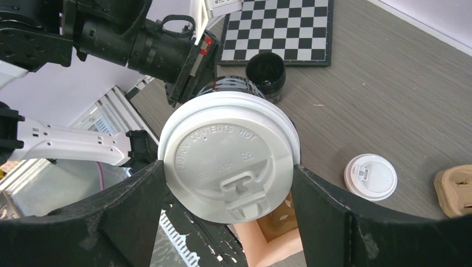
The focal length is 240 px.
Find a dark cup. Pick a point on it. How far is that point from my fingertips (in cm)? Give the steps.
Where the fingertips would meet: at (228, 165), depth ≈ 14.9 cm
Dark cup: at (266, 66), depth ≈ 58.4 cm
Ahead = object depth − fingertip depth = 58.4 − 14.9 = 43.5 cm
Right of the fingertips ≈ 8.4 cm
Down from the fingertips ≈ -18.8 cm
Distance = √(ahead² + right² + down²) = √(43.5² + 8.4² + (-18.8)²) = 48.1 cm
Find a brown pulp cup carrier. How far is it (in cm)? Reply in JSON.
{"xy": [453, 180], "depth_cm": 45.9}
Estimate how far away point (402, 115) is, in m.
0.56
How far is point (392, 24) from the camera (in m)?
0.64
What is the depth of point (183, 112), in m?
0.13
